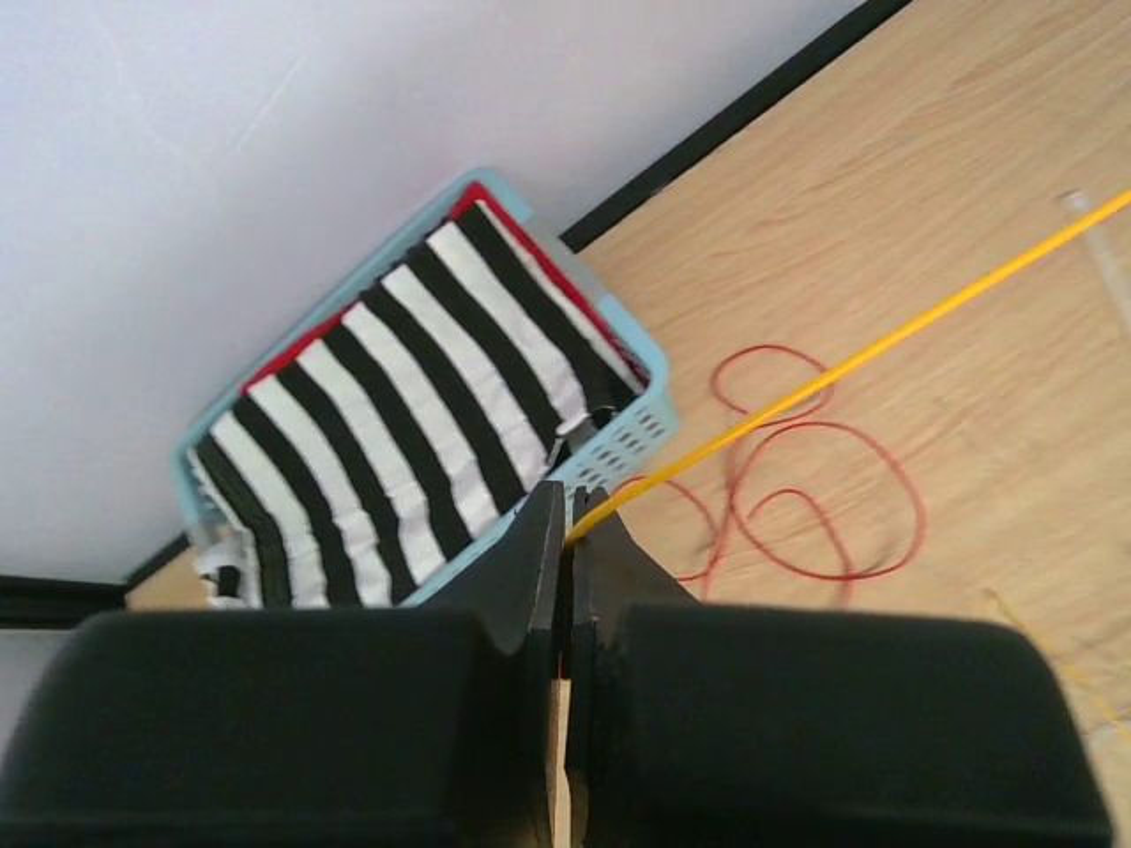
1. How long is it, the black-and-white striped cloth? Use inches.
Around 10.7 inches
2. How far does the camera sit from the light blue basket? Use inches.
Around 15.2 inches
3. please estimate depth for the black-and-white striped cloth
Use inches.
Around 17.1 inches
